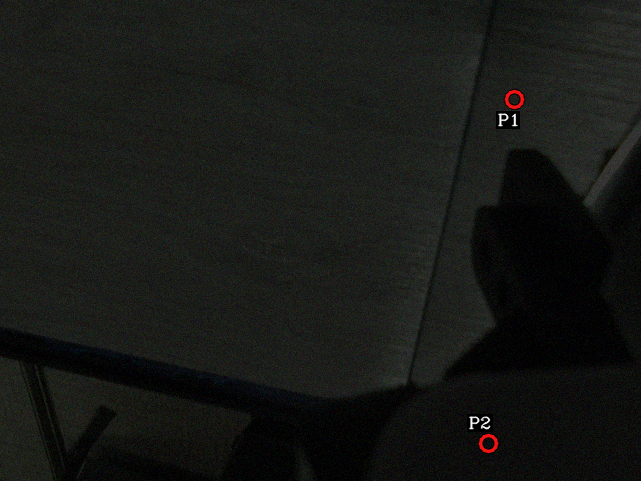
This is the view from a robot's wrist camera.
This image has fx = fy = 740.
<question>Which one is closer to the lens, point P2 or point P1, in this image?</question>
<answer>point P2</answer>
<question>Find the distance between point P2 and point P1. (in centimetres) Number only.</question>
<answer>13.4</answer>
